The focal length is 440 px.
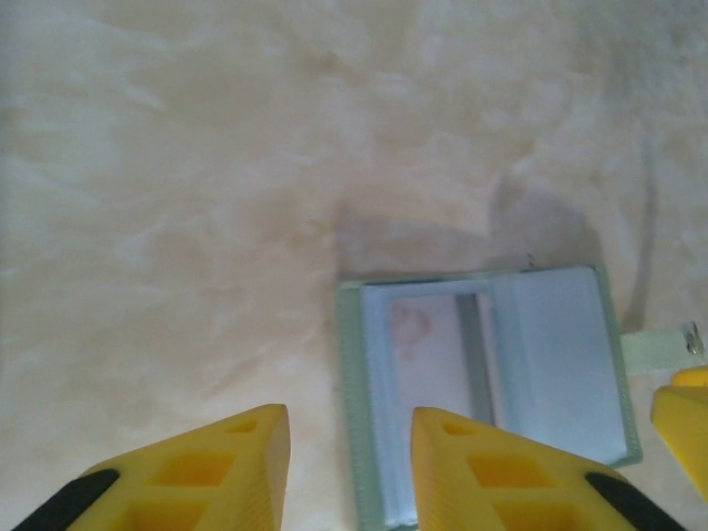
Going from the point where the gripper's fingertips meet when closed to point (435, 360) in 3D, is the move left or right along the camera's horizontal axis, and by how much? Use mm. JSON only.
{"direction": "right", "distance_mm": 39}

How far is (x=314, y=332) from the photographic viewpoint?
18.4 cm

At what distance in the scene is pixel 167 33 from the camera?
187 mm

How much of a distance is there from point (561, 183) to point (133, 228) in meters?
0.222

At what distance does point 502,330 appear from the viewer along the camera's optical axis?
214mm

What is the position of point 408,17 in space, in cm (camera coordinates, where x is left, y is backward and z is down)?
(-3.3, -23.2, -13.5)

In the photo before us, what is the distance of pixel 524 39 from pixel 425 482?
26.7cm

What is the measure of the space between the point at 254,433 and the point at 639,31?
0.363 metres

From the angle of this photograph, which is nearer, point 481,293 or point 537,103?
point 481,293

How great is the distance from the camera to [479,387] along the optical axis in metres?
0.202

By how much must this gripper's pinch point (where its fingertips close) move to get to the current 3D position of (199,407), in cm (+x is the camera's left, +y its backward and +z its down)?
(5.7, -7.1, 1.8)

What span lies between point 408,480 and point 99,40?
0.718 ft

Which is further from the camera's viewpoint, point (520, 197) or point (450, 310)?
point (520, 197)

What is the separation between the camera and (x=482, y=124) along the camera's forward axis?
235 millimetres

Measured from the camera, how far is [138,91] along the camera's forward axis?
17.8cm

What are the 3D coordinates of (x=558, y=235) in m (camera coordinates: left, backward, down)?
(-0.116, -0.238, -0.019)

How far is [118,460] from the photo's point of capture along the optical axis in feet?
0.222

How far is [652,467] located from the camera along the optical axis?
0.230 meters

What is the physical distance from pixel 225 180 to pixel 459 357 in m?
0.131

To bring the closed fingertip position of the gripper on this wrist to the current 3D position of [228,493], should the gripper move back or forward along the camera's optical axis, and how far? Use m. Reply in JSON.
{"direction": "back", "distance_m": 0.035}

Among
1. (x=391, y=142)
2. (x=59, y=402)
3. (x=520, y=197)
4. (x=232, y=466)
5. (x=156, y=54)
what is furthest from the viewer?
(x=520, y=197)

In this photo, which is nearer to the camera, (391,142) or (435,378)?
(435,378)

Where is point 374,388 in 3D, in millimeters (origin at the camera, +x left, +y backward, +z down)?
(-11, -177, 49)

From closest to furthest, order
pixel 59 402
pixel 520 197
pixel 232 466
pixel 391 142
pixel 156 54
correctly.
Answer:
pixel 232 466, pixel 59 402, pixel 156 54, pixel 391 142, pixel 520 197

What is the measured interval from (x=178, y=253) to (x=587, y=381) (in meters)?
0.210

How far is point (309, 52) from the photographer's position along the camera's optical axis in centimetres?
20.8

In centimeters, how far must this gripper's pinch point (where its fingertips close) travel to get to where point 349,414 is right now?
8.9
